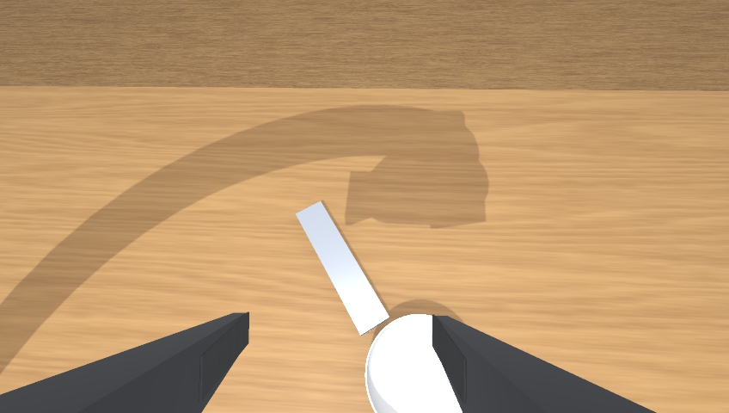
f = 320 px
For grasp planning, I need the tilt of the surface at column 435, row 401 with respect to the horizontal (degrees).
0°

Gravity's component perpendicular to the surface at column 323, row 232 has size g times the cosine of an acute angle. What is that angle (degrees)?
0°

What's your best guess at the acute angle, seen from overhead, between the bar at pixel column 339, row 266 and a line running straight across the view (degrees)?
60°

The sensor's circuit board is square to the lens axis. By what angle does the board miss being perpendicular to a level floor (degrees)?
62°

